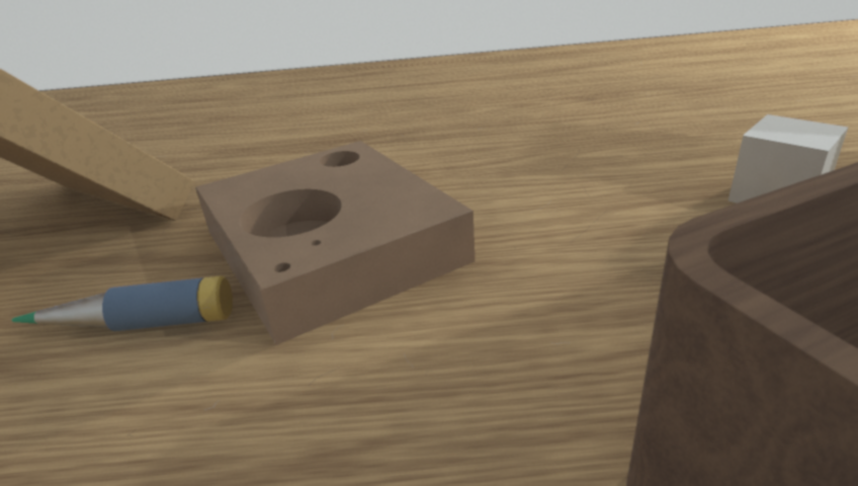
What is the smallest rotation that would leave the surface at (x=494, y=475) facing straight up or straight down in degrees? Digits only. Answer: 0
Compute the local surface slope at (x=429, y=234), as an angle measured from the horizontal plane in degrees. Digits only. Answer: 90
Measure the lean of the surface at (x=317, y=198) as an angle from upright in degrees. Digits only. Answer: 0
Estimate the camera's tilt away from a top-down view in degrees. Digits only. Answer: 59
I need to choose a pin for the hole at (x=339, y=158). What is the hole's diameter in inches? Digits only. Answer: 0.9
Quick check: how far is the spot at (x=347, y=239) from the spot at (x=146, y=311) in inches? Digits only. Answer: 3.4
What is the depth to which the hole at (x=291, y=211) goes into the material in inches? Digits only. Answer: 0.7
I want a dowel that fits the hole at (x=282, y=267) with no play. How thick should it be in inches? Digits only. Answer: 0.3
